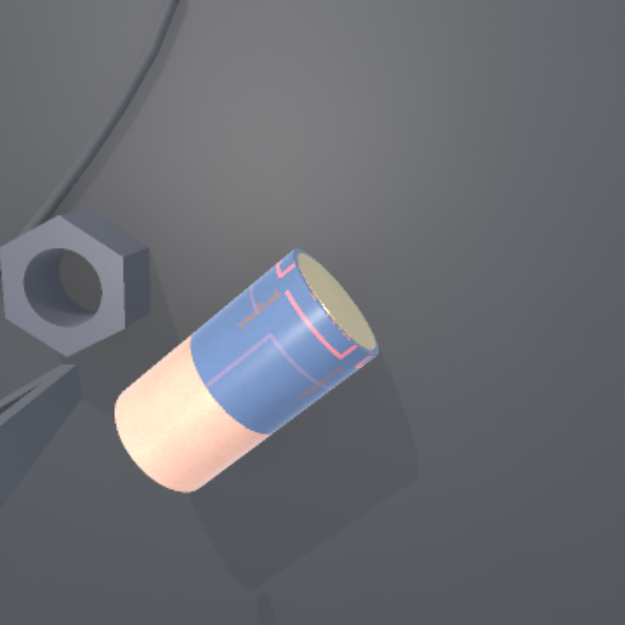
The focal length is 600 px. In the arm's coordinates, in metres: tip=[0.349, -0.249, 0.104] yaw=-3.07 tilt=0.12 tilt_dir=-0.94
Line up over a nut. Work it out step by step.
Nut: at (46, 290)
Spot straight below the gripper: (356, 348)
Offset right in the image ≈ -0.086 m
Offset up in the image ≈ 0.007 m
Image right, in the arm's axes = (cos(yaw), sin(yaw)) = (cos(-3.07), sin(-3.07)) = (-0.997, -0.072)
Image up, in the arm's axes = (-sin(yaw), cos(yaw)) = (0.072, -0.997)
Move = offset right * image right + offset up * image up = -0.086 * (-0.997, -0.072) + 0.007 * (0.072, -0.997) = (0.086, -0.001) m
New position = tip + move = (0.349, -0.249) + (0.086, -0.001) = (0.435, -0.250) m
Length of the move = sqrt(0.086^2 + (-0.001)^2) = 0.086 m
Lined up already (within 0.02 m)? 0.086 >= 0.02, so no
